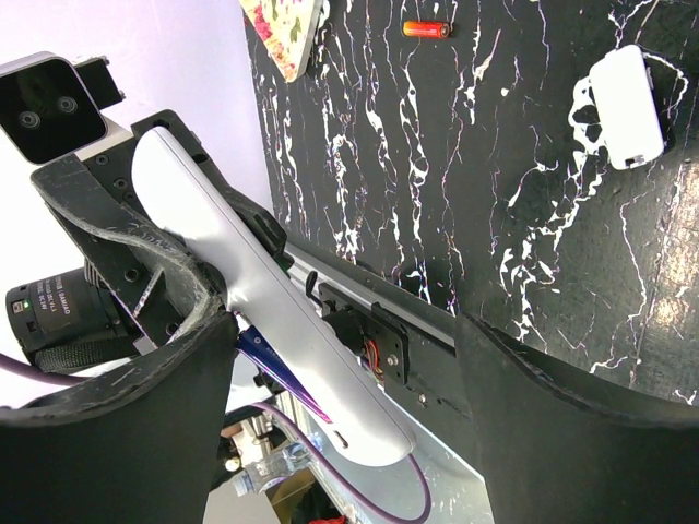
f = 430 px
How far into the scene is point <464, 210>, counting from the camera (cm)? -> 35.4
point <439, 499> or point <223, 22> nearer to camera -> point <439, 499>
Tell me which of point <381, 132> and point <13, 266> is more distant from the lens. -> point <13, 266>
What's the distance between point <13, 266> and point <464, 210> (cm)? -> 62.1
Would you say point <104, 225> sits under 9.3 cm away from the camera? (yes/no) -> No
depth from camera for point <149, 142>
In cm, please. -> 14.3
